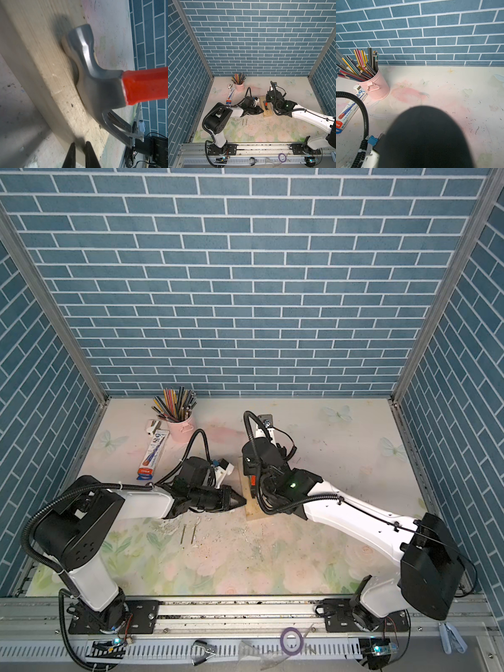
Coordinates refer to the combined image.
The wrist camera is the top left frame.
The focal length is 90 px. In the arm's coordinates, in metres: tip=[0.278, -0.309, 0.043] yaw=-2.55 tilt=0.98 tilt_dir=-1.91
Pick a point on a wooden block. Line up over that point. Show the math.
Wooden block: at (38, 43)
Where the gripper would land: (80, 143)
Gap right in the picture ≈ -0.046 m
Gap up in the picture ≈ 0.077 m
Picture right, in the arm's axes = (cos(yaw), sin(yaw)) = (cos(-2.55), sin(-2.55)) = (-0.830, -0.558)
Picture up, in the arm's axes = (-sin(yaw), cos(yaw)) = (0.558, -0.830)
Move = gap right * picture right + gap up * picture up = -0.046 * (-0.830, -0.558) + 0.077 * (0.558, -0.830) = (0.081, -0.038) m
Goal = tip + move = (0.278, -0.309) + (0.081, -0.038) = (0.359, -0.347) m
Distance to move = sqrt(0.081^2 + (-0.038)^2) = 0.089 m
Already lined up (within 0.02 m)? 0.089 >= 0.02, so no
